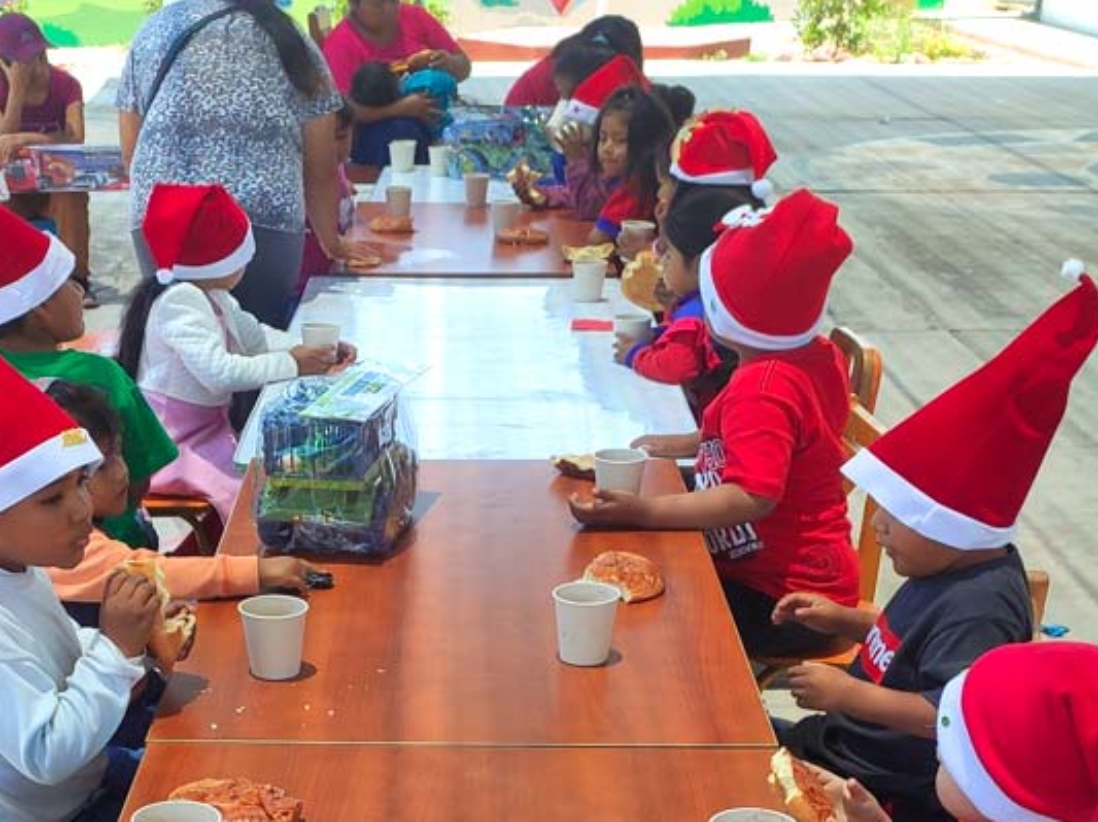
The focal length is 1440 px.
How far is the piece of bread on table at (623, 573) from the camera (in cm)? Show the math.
Edges: (595, 555), (661, 595)
True size ≈ 14.4 cm
Size in the image = √((661 − 595)² + (595 − 555)²) = 77 px
Distance = focal length × true size ÷ size in the image = 1440 × 14.4 ÷ 77 = 269.3 cm
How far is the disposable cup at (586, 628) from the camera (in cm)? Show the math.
Edges: (586, 578), (586, 667)
True size ≈ 15.0 cm
Size in the image = 667 − 578 = 89 px
Distance = focal length × true size ÷ size in the image = 1440 × 15.0 ÷ 89 = 242.7 cm
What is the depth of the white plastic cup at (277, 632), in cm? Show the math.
Edges: (272, 593), (272, 681)
True size ≈ 14.7 cm
Size in the image = 681 − 593 = 88 px
Distance = focal length × true size ÷ size in the image = 1440 × 14.7 ÷ 88 = 240.5 cm
